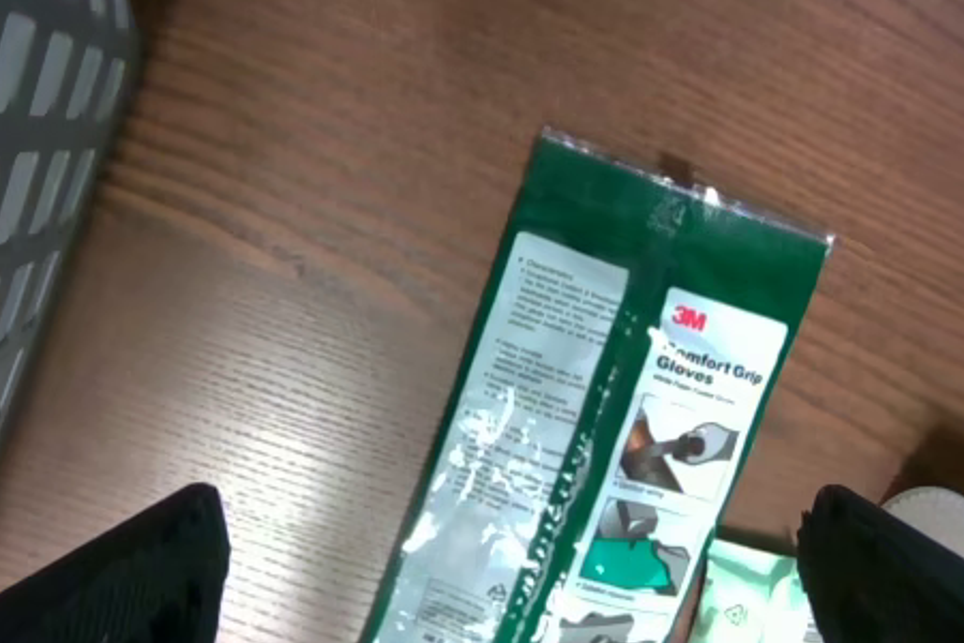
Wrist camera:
- Along the direction of approach, how far does the packet at (643, 305) lie ahead of the tips? Tell me briefly.
- 19.2 cm ahead.
- what's the side-to-side gap from the fingers to the packet at (643, 305)
Tell me briefly.
- Just about 5.6 cm right.
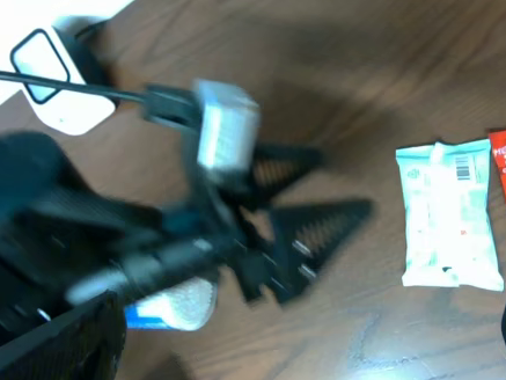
- Along the direction of approach, how far does the packet at (451, 253) lie ahead of the tips? Tell me briefly.
- 21.1 cm ahead.
- what's the side-to-side gap from the fingers to the packet at (451, 253)
Tell me briefly.
- Just about 12.8 cm right.
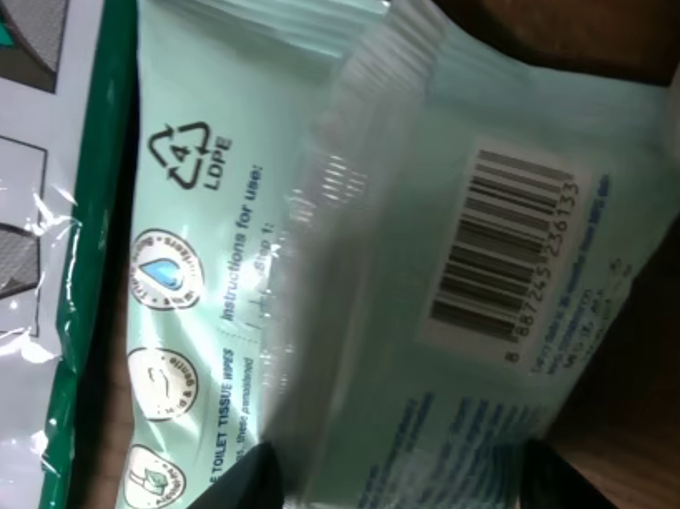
- what's the side-to-side gap from the fingers to the packet at (489, 198)
Tell me briefly.
- Just about 1.4 cm right.
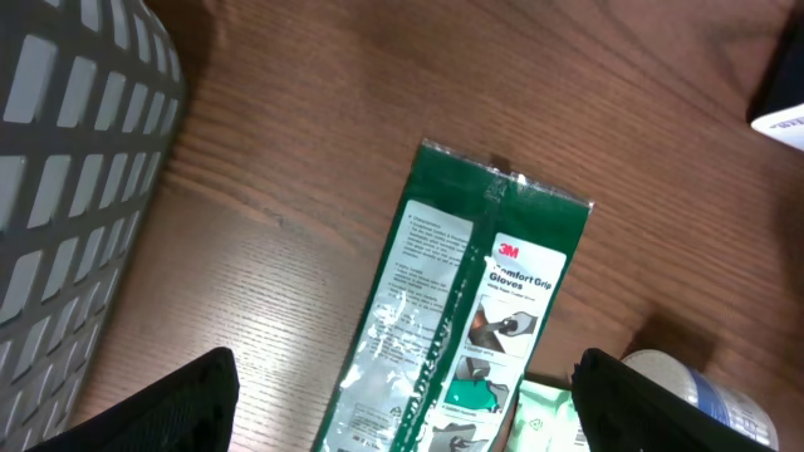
- what's the side-to-side gap from the fingers to the can at (721, 402)
Tell me briefly.
- Just about 22.4 cm right.
